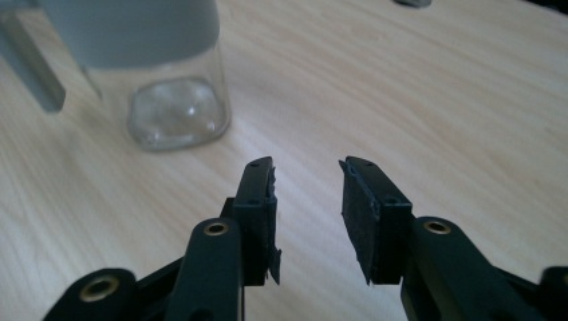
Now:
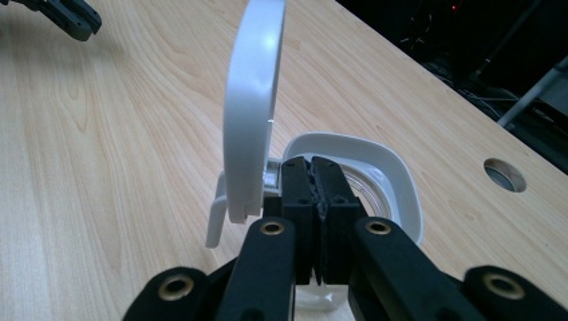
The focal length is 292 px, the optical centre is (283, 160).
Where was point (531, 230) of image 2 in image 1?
[438, 34]
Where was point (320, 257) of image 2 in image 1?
on the gripper
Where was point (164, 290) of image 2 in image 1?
on the gripper
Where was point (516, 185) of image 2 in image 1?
[422, 3]
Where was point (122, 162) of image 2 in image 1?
out of view
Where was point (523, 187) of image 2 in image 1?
[429, 3]
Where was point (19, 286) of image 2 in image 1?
out of view
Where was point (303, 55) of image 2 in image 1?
out of view
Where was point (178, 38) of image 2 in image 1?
out of view
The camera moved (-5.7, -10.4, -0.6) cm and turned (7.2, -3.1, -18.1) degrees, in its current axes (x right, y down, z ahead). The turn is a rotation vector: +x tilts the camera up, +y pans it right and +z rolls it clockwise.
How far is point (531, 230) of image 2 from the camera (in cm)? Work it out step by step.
In image 1: (438, 34)
Lens distortion: small
Corrected for the turn = (438, 34) rotated by (-7.2, 3.1, 18.1) degrees = (479, 127)
Parallax in y = 127 - 230 = -103 px
Pixels from centre = 127 - 160 = -33 px
Depth = (focal length * move down - pixels from centre * move ahead) / parallax = (292 * (-10.4) - (-33) * (-0.6)) / (-103) = (-3036.8 - 19.8) / (-103) = -3056.6 / (-103) = 29.7 cm
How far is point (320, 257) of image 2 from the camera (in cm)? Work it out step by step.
In image 1: it moves with the camera, so can't triangulate
Estimated depth ~ 8.0 cm
